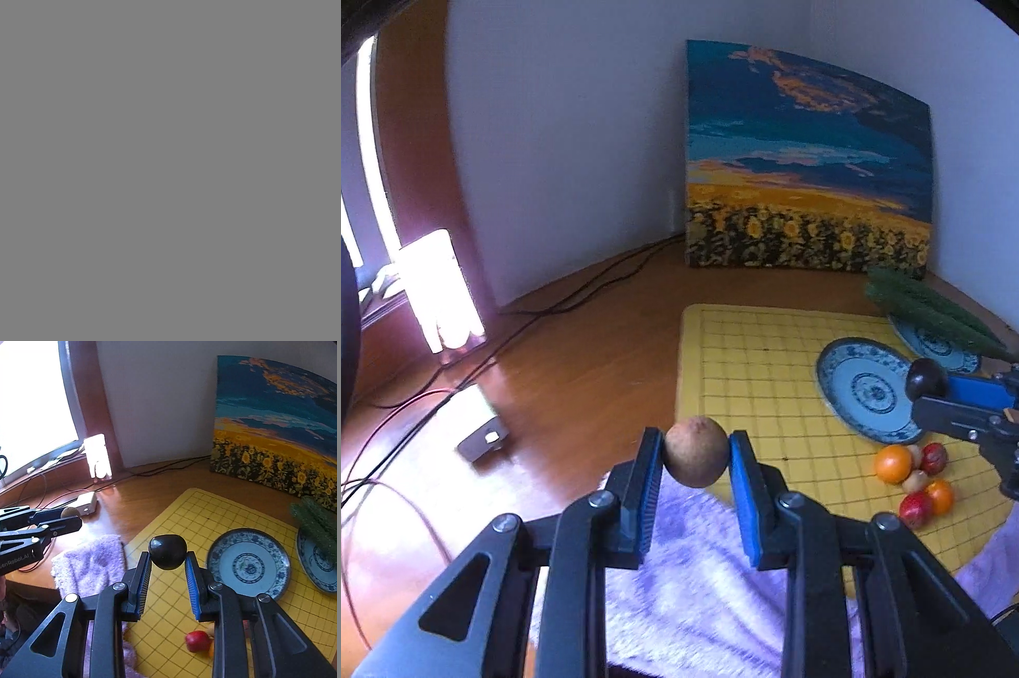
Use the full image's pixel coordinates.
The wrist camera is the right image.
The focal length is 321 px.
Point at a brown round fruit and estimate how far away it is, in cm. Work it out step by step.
Position in the image: (696, 451)
Edge pixels: (694, 488), (699, 416)
Size in pixels = sqrt((699 - 694)^2 + (488 - 416)^2) = 72 px
Real size: about 2.6 cm
Depth = focal length * real size / size in pixels = 321 * 2.6 / 72 = 11.6 cm
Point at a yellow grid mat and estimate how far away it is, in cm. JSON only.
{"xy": [747, 355], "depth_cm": 34.1}
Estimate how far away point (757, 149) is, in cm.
40.4
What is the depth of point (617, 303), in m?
0.409
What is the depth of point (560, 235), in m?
0.414
